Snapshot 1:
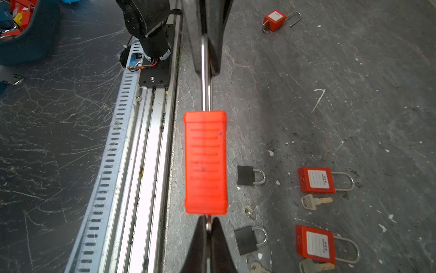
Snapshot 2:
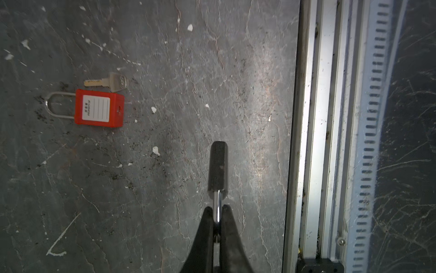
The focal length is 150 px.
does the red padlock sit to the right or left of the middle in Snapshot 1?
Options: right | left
right
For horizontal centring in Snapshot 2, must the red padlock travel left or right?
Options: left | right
right
